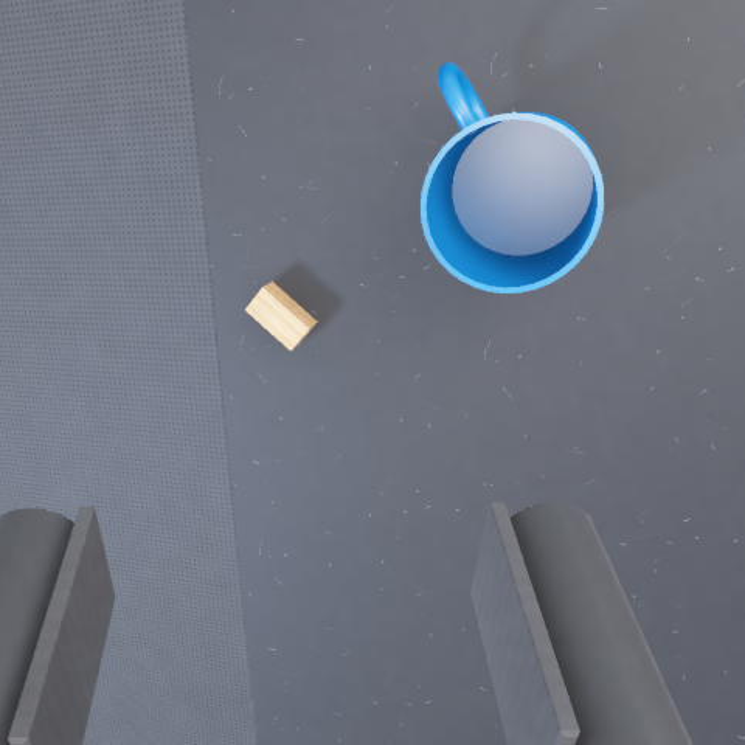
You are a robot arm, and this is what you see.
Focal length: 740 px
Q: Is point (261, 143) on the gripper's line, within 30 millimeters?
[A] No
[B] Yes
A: [A]
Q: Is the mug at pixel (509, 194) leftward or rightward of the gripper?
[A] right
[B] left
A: [A]
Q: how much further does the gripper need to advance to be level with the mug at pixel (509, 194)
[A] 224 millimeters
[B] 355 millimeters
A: [B]
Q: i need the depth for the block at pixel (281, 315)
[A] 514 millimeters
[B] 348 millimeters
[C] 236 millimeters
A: [A]
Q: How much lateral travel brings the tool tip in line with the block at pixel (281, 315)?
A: 6 millimeters to the left
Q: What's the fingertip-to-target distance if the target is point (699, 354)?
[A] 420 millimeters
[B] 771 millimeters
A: [A]
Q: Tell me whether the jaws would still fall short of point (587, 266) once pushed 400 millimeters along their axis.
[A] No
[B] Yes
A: [A]
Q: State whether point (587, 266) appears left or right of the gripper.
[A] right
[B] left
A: [A]
